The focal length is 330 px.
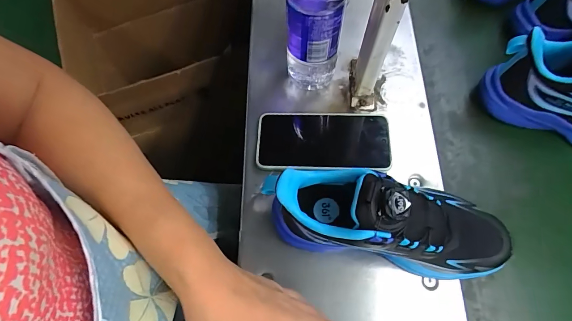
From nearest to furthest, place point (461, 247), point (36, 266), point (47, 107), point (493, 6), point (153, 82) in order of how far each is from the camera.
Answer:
point (36, 266), point (47, 107), point (461, 247), point (493, 6), point (153, 82)

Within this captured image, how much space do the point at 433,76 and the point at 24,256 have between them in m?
0.476

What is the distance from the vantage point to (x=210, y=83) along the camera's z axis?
715 millimetres

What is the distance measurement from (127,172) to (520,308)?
409 millimetres

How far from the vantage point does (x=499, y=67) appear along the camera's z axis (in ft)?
1.378

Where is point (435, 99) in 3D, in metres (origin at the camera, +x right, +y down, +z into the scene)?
(0.202, -0.083, 0.445)

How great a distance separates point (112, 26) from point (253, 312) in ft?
3.184

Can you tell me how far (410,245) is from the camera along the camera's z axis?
28.3cm

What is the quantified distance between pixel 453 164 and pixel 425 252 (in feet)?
0.560

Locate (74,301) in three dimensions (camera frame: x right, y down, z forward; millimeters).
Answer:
(-114, 76, 176)

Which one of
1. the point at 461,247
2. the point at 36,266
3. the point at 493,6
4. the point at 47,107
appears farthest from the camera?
the point at 493,6

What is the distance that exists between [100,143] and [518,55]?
0.447 m

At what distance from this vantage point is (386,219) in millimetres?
270

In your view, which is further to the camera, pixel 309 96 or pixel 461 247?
pixel 309 96

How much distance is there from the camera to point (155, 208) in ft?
0.758

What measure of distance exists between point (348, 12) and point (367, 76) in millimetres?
148

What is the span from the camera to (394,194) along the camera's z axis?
0.264 m

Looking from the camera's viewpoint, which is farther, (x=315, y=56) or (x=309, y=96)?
(x=309, y=96)

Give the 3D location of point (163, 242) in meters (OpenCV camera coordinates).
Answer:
(-0.083, 0.056, 0.223)

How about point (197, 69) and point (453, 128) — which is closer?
point (453, 128)

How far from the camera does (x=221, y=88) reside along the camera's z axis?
2.361 ft

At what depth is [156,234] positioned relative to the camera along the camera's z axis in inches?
8.79

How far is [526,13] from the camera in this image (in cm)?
46.2
